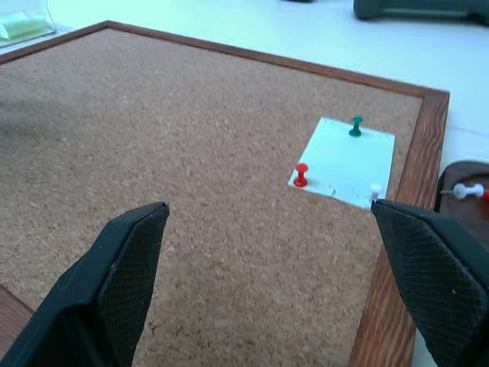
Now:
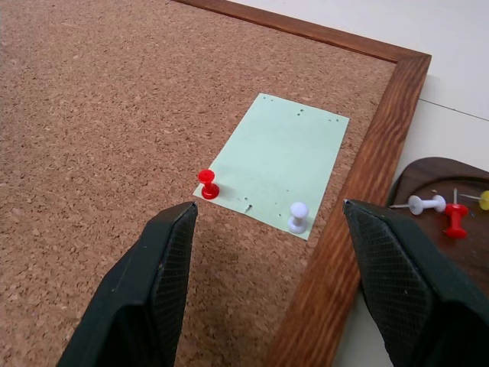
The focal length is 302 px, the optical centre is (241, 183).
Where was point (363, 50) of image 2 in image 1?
[394, 89]
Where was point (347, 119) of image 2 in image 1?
[393, 135]
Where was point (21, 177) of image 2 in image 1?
[153, 173]
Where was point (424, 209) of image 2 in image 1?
[467, 194]
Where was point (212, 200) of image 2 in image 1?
[303, 188]
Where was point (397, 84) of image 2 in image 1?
[427, 111]
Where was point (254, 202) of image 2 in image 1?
[336, 188]
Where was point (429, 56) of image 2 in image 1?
[448, 93]
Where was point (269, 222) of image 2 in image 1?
[350, 201]
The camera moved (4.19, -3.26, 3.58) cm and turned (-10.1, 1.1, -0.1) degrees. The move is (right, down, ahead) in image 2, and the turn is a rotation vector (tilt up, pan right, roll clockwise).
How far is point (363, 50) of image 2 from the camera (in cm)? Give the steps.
Match in image 1: (394, 89)
Lens distortion: small
Corrected for the turn = (394, 89) rotated by (10.1, -1.1, 0.1) degrees = (398, 28)
Disparity in x = 398 - 363 = 35 px
Pixels from centre = 398 - 241 = 157 px
Depth = (focal length · move right - pixels from centre · move ahead) / disparity = (302 · 4.19 - 157 · 3.58) / 35 = (1265.38 - 562.06) / 35 = 703.32 / 35 = 20.1 cm
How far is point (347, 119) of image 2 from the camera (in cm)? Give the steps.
Match in image 1: (393, 135)
Lens distortion: small
Corrected for the turn = (393, 135) rotated by (10.1, -1.1, 0.1) degrees = (393, 79)
Disparity in x = 393 - 347 = 46 px
Pixels from centre = 393 - 241 = 152 px
Depth = (focal length · move right - pixels from centre · move ahead) / disparity = (302 · 4.19 - 152 · 3.58) / 46 = (1265.38 - 544.16) / 46 = 721.22 / 46 = 15.7 cm
